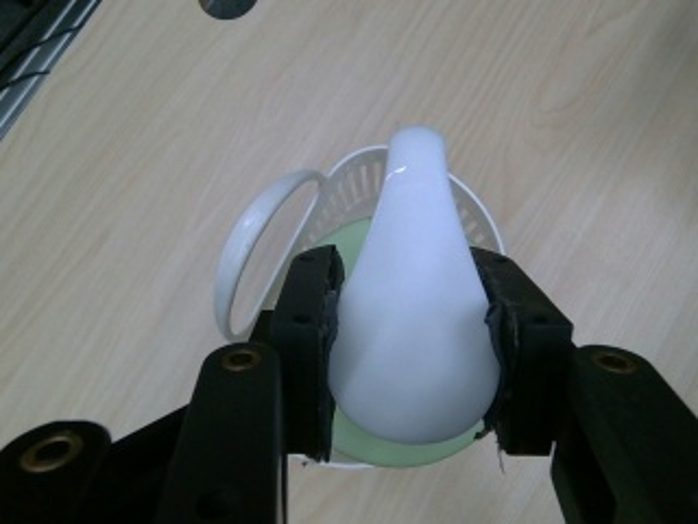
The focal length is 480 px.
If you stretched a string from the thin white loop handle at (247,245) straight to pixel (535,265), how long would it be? That's roughly 22.3 cm.
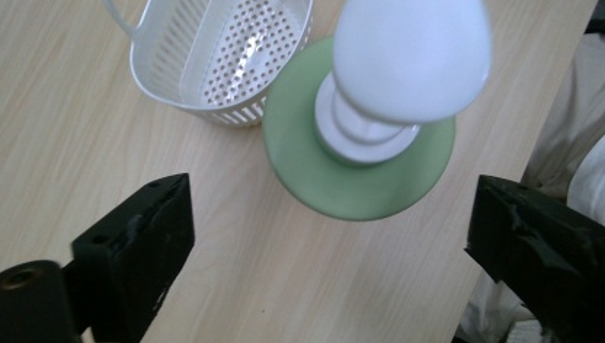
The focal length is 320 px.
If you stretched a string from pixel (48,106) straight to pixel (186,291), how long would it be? That's roughly 24.2 cm.
